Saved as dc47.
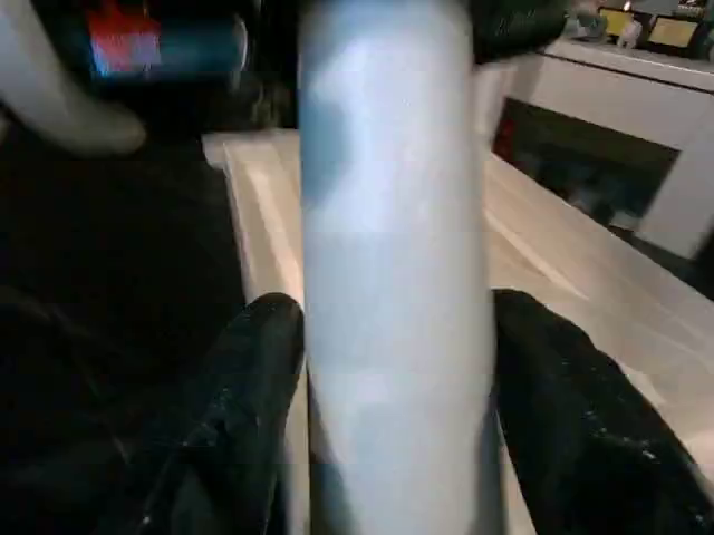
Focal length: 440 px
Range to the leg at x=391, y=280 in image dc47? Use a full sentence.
The z-distance from the camera to the leg at x=391, y=280 in image dc47 is 3.1 inches.

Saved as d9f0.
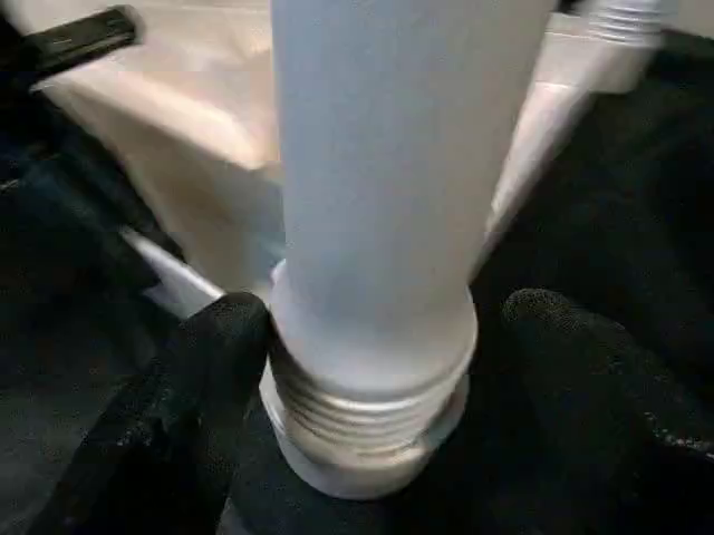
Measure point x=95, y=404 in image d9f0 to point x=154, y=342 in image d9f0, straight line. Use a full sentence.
From point x=95, y=404 in image d9f0 to point x=154, y=342 in image d9f0 it is 1.4 inches.

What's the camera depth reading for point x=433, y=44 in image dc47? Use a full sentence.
Measured from the camera, point x=433, y=44 in image dc47 is 3.4 inches away.

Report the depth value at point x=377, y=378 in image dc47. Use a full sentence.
The distance from the camera to point x=377, y=378 in image dc47 is 3.0 inches.

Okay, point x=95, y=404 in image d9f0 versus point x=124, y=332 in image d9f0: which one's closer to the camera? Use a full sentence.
Of point x=124, y=332 in image d9f0 and point x=95, y=404 in image d9f0, the one nearer the lens is point x=95, y=404 in image d9f0.

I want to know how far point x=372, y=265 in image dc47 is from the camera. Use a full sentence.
Point x=372, y=265 in image dc47 is at a depth of 3.1 inches.

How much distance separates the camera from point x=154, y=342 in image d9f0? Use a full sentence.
The camera sees point x=154, y=342 in image d9f0 at a depth of 7.7 inches.

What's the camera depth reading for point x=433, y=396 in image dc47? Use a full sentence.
Point x=433, y=396 in image dc47 lies at roughly 3.0 inches from the camera.

